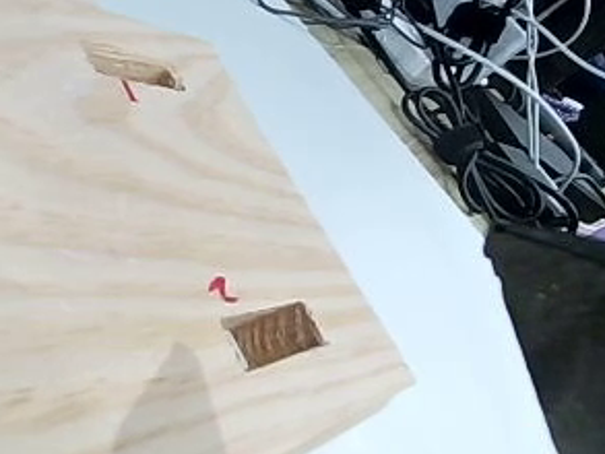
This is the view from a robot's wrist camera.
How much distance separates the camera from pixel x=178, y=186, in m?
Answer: 0.169 m
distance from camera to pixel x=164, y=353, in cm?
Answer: 13.1 cm
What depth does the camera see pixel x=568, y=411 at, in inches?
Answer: 3.4 in
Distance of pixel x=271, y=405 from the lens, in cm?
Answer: 14.5 cm
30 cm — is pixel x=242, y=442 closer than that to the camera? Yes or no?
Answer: Yes
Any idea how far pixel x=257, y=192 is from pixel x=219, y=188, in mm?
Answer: 17 mm
